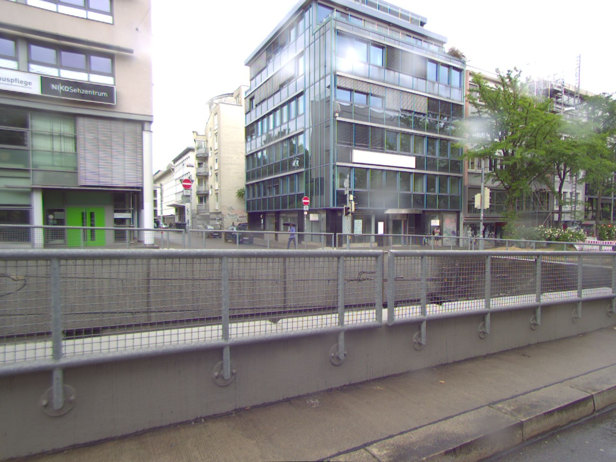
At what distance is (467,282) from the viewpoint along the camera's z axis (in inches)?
157

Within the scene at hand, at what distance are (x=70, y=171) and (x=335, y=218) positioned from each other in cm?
1656

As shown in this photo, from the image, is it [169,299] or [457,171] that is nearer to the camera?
[169,299]

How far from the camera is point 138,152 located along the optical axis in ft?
68.2

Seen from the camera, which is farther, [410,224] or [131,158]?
[410,224]

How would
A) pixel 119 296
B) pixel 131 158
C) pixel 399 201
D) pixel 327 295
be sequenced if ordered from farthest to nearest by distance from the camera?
pixel 399 201, pixel 131 158, pixel 327 295, pixel 119 296

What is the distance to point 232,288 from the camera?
11.1 m

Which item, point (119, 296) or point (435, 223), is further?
point (435, 223)

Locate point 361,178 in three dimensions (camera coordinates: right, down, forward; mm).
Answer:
(4532, -4239, 31826)

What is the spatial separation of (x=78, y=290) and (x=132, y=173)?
513 inches

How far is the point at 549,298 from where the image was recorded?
4814 millimetres

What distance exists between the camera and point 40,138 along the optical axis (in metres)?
18.9

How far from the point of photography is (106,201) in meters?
21.5

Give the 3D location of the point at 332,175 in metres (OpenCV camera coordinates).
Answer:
(1.73, -3.79, 27.15)

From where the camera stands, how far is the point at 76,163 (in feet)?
63.8

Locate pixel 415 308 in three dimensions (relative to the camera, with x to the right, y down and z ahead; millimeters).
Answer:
(4246, 2955, 14848)

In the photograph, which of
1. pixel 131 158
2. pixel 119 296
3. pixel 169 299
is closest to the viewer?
pixel 119 296

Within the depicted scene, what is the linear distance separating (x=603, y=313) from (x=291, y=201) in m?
21.6

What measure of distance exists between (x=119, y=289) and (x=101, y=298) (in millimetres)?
444

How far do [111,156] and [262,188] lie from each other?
19538mm

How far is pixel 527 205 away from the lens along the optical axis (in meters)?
40.2

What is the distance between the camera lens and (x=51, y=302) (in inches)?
350

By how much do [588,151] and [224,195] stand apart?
4185cm
